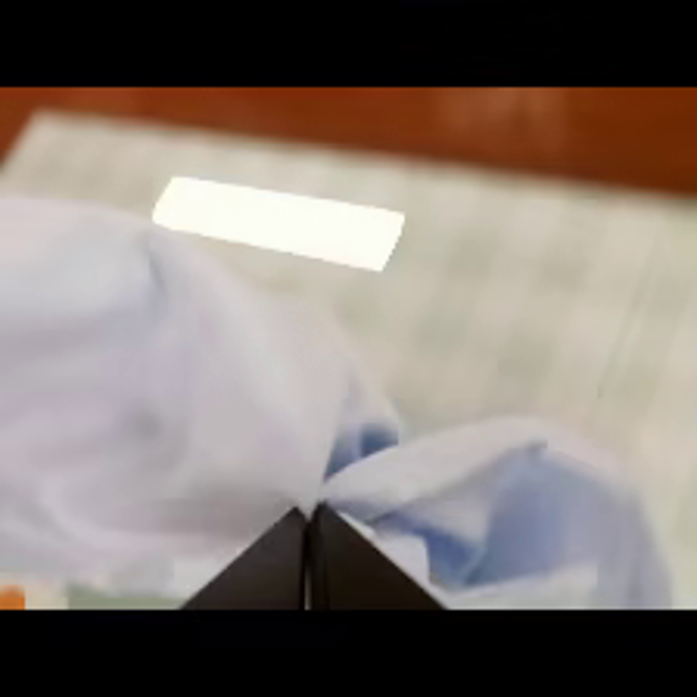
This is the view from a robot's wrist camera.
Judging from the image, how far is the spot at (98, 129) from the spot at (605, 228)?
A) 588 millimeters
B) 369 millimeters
A

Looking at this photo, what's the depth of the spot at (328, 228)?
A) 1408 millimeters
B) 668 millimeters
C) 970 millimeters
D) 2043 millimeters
B

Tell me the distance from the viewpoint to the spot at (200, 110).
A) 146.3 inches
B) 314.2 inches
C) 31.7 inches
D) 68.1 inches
C

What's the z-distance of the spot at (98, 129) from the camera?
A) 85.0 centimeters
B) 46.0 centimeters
A

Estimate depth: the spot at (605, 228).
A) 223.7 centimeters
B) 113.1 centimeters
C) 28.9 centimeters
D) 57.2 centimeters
D

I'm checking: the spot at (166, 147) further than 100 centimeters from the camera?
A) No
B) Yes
A

